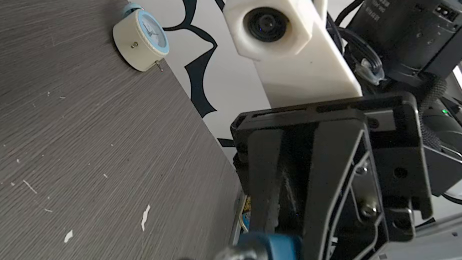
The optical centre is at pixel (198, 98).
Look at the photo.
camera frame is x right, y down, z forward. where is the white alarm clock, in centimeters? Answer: (-10.6, -6.5, 50.9)
